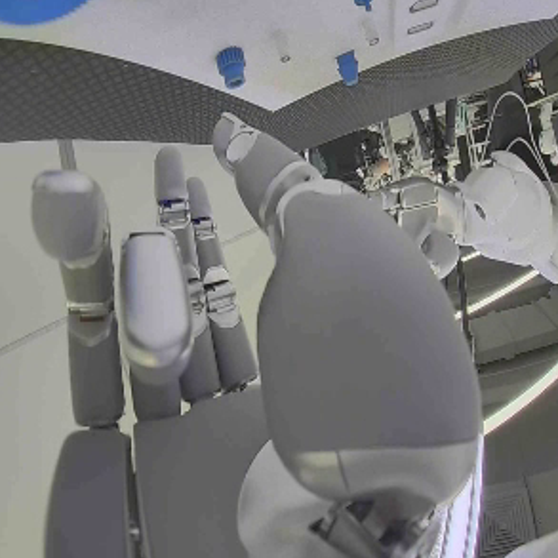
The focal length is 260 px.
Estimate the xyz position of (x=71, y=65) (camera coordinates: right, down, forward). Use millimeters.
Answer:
(-135, -107, 108)

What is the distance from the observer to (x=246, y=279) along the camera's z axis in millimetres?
1214

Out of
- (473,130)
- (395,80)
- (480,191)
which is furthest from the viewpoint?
(473,130)

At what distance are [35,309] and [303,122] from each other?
883 millimetres

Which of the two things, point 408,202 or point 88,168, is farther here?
point 88,168

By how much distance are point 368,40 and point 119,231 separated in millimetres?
849

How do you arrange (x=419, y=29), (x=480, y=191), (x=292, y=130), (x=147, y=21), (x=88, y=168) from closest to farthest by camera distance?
(x=147, y=21) → (x=419, y=29) → (x=480, y=191) → (x=292, y=130) → (x=88, y=168)

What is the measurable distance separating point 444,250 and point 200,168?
94.6 centimetres

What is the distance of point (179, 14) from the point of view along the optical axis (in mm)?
107

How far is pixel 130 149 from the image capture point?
762 mm

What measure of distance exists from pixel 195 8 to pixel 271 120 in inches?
10.43

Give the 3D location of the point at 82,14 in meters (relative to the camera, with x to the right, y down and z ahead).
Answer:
(-0.098, -0.103, 0.075)

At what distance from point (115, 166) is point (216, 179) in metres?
0.431

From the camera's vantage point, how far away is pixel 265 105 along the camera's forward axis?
28.3 centimetres

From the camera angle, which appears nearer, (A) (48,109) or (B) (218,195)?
(A) (48,109)

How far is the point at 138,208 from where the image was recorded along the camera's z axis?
31.97 inches

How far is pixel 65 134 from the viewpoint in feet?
0.579

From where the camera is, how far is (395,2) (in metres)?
0.130

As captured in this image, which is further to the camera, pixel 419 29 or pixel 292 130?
pixel 292 130

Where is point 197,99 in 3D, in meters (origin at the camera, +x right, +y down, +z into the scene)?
(-0.083, -0.145, 0.226)

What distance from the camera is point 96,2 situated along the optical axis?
74 millimetres

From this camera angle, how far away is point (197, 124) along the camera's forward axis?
28.5 centimetres

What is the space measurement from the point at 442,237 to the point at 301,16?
21.8cm
